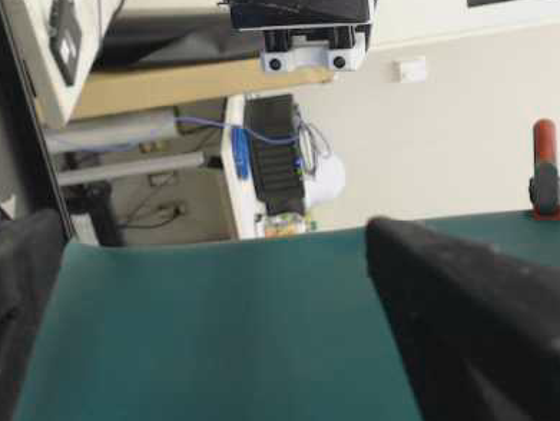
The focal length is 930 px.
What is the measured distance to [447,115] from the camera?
303.9cm

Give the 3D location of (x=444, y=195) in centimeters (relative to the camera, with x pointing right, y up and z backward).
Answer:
(55.0, 5.1, -315.0)

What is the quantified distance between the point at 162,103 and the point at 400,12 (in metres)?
0.777

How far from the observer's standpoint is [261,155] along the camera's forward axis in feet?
8.366

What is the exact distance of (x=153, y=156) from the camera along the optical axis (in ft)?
8.644

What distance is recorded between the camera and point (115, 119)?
2512mm

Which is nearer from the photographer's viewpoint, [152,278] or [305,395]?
[305,395]

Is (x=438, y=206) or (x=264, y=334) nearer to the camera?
(x=264, y=334)

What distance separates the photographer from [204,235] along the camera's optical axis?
134.54 inches

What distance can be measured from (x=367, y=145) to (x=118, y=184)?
2.896 ft

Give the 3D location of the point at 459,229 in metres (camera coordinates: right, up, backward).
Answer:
(0.173, -0.019, -0.913)

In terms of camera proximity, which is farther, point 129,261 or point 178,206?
point 178,206

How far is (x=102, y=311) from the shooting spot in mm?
908

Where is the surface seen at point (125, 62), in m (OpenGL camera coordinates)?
(-0.409, 0.392, -2.443)

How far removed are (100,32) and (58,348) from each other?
2.167ft

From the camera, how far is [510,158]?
3.086 metres

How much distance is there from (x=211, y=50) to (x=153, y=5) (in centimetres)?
26.9

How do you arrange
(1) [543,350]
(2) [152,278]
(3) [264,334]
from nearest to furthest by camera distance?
(1) [543,350], (3) [264,334], (2) [152,278]

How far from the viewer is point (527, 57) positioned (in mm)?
2952

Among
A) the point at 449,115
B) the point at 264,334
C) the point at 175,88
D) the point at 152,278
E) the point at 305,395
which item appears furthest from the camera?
the point at 449,115

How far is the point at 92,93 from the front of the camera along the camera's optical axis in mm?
2398

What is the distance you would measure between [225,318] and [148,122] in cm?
170.6

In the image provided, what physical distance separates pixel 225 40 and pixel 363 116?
0.735 metres
